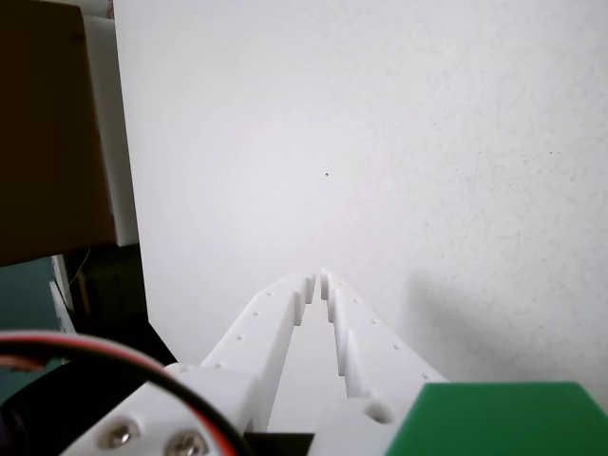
Tell me the distance from the camera to the spot at (x=588, y=289). Answer in a sentence.
Measured from the camera, the spot at (x=588, y=289) is 0.107 m away.
Along the viewing direction, how far away is the spot at (x=415, y=333)? Answer in a sentence.
In this image, the depth of the spot at (x=415, y=333) is roughly 0.161 m.
Which sits in front relative to the camera, the spot at (x=37, y=235) or the spot at (x=481, y=364)? Answer in a sentence.
The nearer to the camera, of the spot at (x=37, y=235) and the spot at (x=481, y=364), is the spot at (x=481, y=364).
Can you tell how far the spot at (x=106, y=269) is from the camera? Answer in a sentence.
The range from the camera to the spot at (x=106, y=269) is 3.057 m.
distance camera the spot at (x=477, y=175)
Answer in a sentence.
The depth of the spot at (x=477, y=175) is 0.125 m.
